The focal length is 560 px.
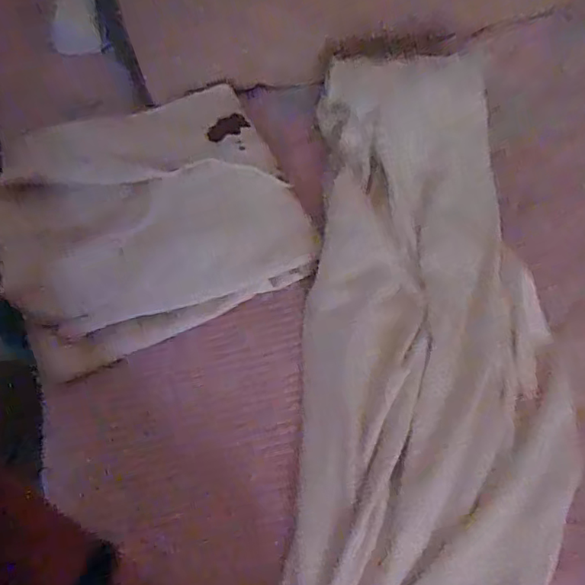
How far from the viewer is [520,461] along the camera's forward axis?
1.631 feet

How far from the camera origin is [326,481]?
1.629 ft

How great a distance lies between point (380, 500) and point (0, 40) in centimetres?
88.2

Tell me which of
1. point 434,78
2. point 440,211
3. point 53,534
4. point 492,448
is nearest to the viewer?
point 53,534

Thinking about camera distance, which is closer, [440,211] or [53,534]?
[53,534]

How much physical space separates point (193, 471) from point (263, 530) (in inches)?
3.45

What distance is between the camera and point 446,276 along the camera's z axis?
594 mm

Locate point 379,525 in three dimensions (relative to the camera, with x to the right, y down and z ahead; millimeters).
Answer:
(74, 199, 463)

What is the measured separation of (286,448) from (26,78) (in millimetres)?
727

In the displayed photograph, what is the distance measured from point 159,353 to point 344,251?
0.717 feet

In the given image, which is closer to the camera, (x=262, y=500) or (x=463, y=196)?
(x=262, y=500)

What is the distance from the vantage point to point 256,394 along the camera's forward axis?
1.824ft

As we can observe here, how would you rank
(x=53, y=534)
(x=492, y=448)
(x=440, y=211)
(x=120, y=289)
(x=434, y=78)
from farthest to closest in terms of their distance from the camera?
(x=434, y=78)
(x=440, y=211)
(x=120, y=289)
(x=492, y=448)
(x=53, y=534)

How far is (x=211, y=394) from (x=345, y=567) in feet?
0.68

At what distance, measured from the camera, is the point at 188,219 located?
62.7 cm

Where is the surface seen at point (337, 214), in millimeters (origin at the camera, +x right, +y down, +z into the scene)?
(45, -79, 621)

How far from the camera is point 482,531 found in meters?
0.46

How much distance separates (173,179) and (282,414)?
0.966 feet

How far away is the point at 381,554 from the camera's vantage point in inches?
17.77

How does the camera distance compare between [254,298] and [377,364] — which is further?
[254,298]

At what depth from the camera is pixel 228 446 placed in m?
0.53

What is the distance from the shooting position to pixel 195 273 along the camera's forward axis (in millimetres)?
609

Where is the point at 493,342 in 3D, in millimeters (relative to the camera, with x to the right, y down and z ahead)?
(191, 50, 556)
